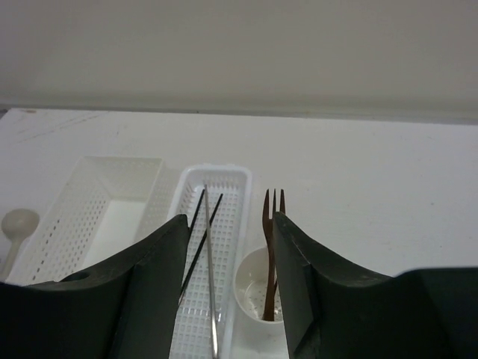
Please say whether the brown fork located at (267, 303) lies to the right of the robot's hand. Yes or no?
yes

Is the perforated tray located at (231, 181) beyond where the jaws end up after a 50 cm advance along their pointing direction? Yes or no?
no

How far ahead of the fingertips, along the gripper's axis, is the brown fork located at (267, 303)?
approximately 2.0 cm

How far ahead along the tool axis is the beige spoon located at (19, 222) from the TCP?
approximately 15.2 cm

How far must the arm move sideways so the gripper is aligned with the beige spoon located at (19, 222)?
32.2 cm to the left

